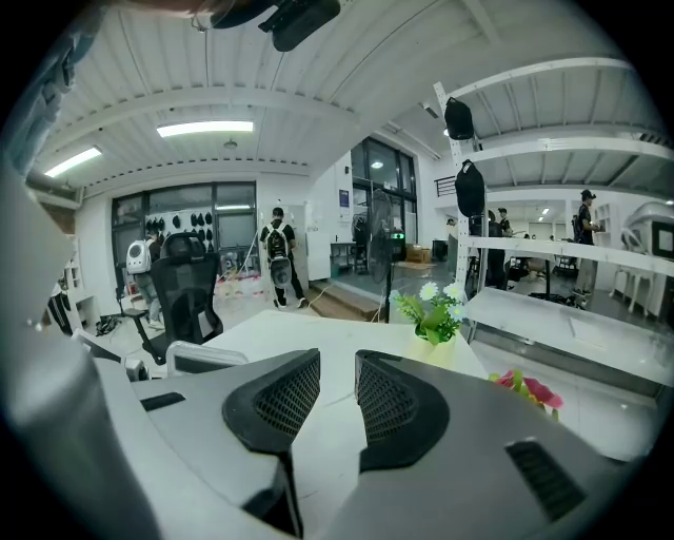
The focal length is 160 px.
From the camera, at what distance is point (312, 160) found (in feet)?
9.62

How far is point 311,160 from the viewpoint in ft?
9.65

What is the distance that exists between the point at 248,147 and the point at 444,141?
674.9 centimetres

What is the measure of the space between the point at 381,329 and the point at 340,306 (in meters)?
1.81

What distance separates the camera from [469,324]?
3.631 ft

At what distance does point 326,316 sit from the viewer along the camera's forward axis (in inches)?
79.10

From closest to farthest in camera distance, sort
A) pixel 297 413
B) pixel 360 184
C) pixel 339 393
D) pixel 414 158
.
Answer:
pixel 297 413, pixel 339 393, pixel 360 184, pixel 414 158

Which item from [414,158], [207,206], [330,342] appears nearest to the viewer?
[330,342]

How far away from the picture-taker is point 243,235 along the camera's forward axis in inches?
121.84

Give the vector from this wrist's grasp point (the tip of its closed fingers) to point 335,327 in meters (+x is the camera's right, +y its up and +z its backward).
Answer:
(-0.005, -0.125, -0.398)

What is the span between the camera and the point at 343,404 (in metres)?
0.23

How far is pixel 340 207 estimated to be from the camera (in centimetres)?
380.1

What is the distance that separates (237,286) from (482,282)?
11.270 ft

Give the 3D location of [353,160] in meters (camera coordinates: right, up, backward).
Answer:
(0.419, 3.291, -4.111)

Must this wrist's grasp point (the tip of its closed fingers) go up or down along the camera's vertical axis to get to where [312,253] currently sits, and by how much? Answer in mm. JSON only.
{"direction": "up", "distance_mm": 441}

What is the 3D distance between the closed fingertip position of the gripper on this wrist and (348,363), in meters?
0.28

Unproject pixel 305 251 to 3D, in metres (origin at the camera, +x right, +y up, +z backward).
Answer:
(-0.664, 0.427, -3.136)

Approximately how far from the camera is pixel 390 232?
1.21m

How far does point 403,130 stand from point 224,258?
260.30 inches

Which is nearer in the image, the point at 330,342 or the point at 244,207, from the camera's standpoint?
the point at 330,342

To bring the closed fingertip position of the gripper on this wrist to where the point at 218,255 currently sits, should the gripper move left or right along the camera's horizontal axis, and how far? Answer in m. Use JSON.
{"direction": "left", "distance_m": 0.861}

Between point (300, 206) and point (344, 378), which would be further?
point (300, 206)

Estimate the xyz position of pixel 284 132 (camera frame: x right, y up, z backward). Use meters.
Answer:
(-0.843, 2.187, -1.935)

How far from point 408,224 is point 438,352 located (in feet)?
19.93

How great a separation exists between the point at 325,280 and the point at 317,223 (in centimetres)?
131.2

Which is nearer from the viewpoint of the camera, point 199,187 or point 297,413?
point 297,413

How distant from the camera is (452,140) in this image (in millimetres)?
584
